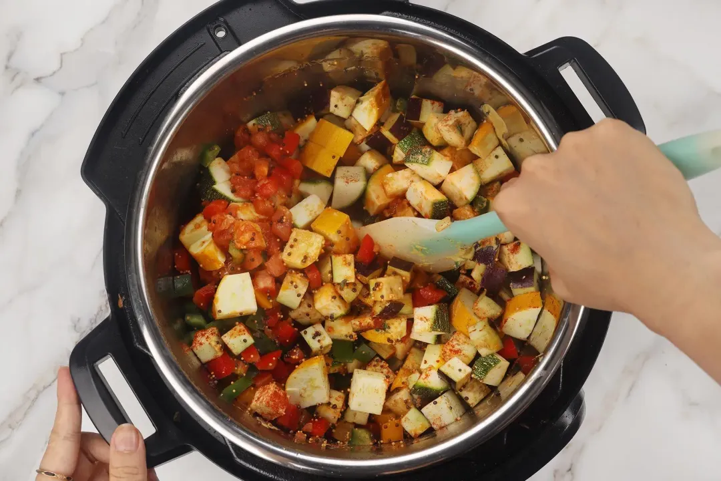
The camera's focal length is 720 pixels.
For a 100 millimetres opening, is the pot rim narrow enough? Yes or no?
No.
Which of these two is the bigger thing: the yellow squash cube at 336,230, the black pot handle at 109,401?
The black pot handle.
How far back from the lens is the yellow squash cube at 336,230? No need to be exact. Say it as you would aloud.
Four hundred twenty-two millimetres.
